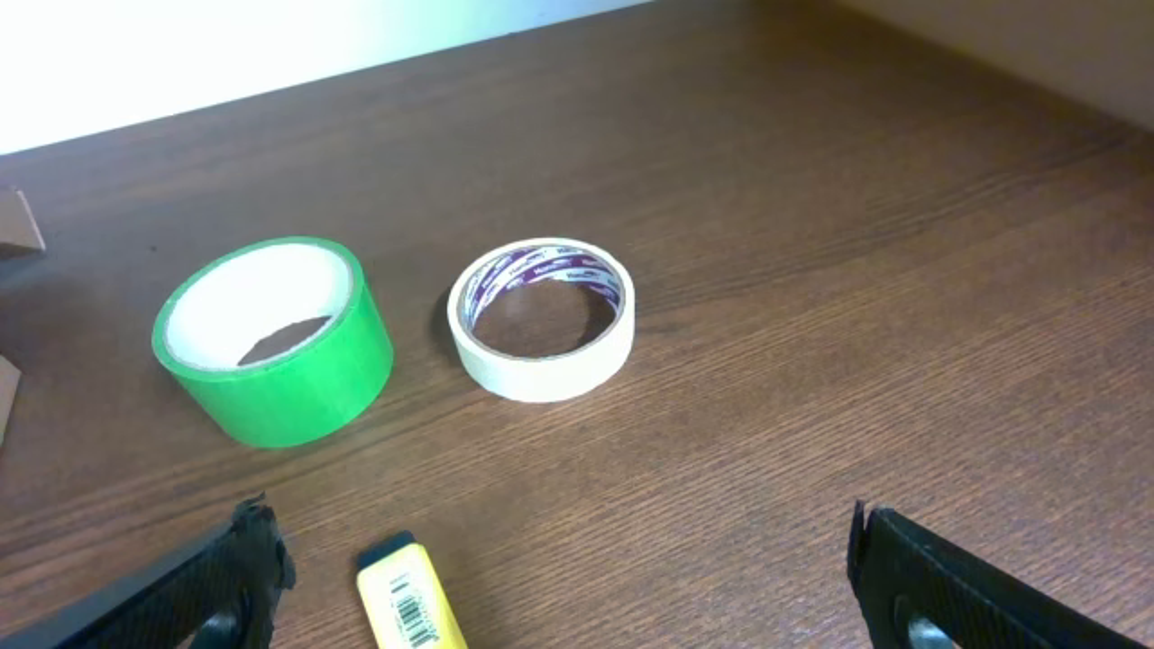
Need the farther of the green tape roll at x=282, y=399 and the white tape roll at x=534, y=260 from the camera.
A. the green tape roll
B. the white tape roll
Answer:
B
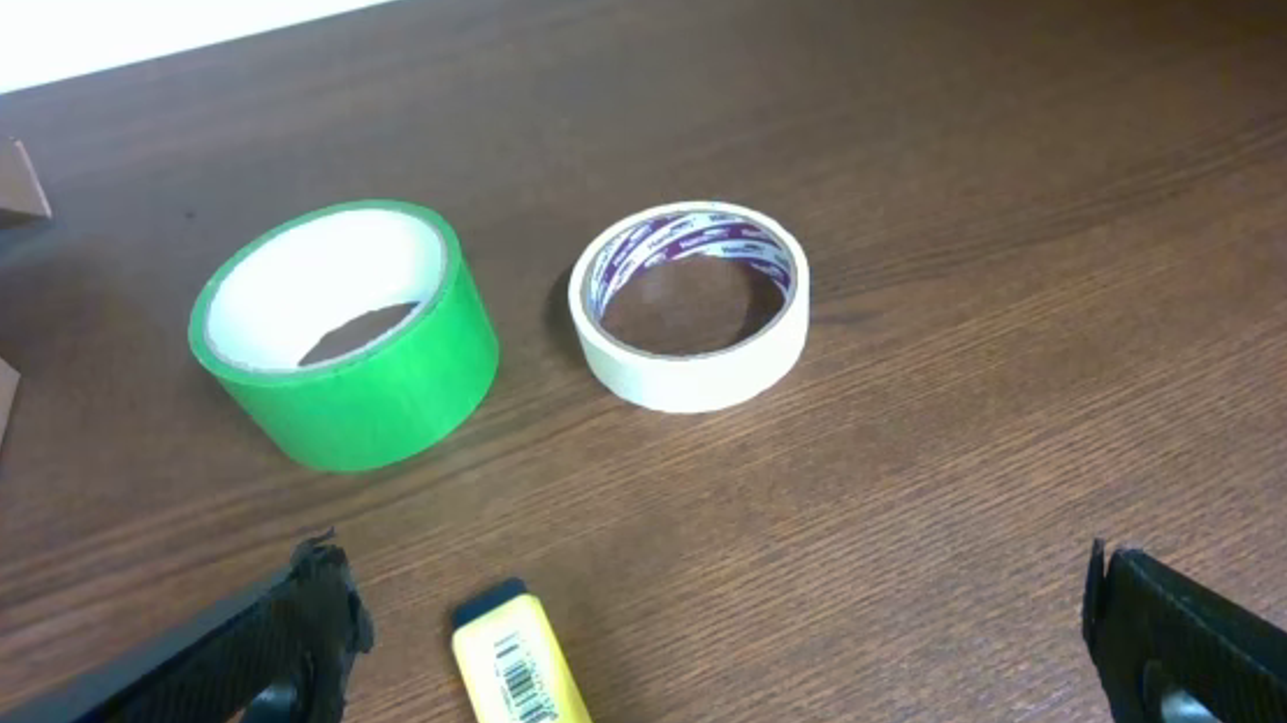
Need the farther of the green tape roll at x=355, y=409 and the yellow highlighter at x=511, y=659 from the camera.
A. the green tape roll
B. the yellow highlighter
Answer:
A
